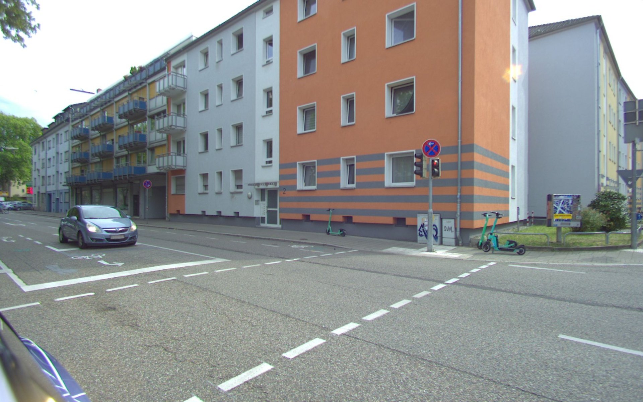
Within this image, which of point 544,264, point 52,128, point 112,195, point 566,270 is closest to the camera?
point 566,270

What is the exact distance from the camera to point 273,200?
1856 cm

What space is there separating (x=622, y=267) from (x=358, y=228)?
8.50 m

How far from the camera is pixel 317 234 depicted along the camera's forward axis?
51.3ft

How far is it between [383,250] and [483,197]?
415 cm

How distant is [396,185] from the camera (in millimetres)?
13514

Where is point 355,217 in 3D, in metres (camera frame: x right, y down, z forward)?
(1.69, 0.73, 14.38)

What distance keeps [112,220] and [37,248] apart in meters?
2.87

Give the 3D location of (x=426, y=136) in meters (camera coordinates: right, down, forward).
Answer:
(4.08, -2.28, 12.36)

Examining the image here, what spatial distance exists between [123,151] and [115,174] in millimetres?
2373

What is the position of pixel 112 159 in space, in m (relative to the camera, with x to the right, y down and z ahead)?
(-20.98, -4.05, 34.32)

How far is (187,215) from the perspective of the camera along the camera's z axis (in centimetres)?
2387

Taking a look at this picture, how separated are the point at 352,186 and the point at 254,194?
21.7ft

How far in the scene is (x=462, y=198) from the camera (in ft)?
37.7

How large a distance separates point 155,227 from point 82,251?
39.8ft

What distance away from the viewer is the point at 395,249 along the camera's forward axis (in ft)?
37.4

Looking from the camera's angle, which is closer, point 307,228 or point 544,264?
point 544,264

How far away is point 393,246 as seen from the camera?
12.2 m

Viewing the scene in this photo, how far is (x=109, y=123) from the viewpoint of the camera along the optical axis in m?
34.1

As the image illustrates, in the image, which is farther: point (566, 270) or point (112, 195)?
point (112, 195)

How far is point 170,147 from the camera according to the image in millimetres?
25743

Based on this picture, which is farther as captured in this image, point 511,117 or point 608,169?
point 608,169

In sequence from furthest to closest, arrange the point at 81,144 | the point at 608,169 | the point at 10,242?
the point at 81,144 → the point at 608,169 → the point at 10,242
